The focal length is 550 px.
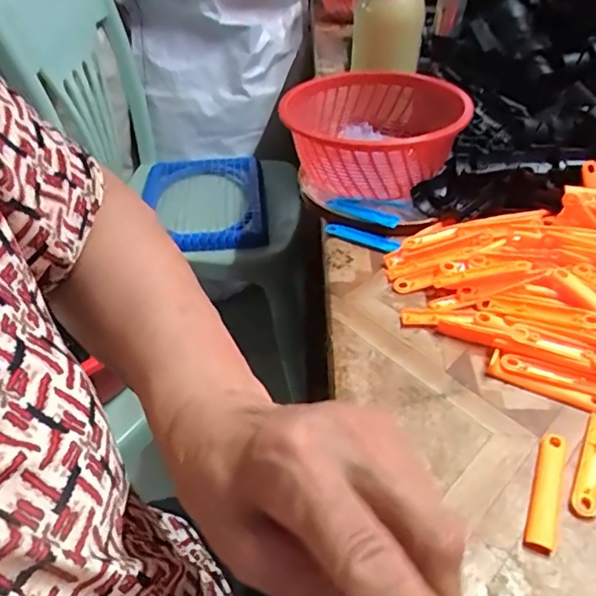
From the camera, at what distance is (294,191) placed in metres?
1.255

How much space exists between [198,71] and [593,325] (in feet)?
3.566

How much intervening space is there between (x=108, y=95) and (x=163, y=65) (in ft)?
0.594

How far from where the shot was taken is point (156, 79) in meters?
1.202

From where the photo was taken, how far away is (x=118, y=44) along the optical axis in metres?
1.135

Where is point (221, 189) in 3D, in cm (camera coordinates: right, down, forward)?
(-16.8, -23.9, 121.4)

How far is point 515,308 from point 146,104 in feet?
3.428

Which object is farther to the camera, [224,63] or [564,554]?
[224,63]

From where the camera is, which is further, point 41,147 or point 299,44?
point 299,44

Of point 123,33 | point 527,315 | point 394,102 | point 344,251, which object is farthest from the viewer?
point 123,33

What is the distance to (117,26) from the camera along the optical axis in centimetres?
111.0

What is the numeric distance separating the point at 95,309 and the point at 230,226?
0.787 m

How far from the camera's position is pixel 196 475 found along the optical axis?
212 mm

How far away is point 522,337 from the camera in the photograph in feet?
1.260

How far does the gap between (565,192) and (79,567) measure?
0.454 m

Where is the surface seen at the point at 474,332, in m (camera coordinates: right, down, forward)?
(0.130, 0.025, 0.403)

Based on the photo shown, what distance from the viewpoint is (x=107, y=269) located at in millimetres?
324

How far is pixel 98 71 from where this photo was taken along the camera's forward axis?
1038 millimetres

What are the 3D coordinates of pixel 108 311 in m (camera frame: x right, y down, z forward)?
(-0.106, 0.008, 0.308)

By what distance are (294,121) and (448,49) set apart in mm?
278

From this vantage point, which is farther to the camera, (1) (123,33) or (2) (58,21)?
(1) (123,33)

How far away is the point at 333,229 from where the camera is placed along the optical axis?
518 mm

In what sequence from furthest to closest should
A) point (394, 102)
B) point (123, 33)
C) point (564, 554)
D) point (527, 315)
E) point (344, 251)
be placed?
point (123, 33) → point (394, 102) → point (344, 251) → point (527, 315) → point (564, 554)
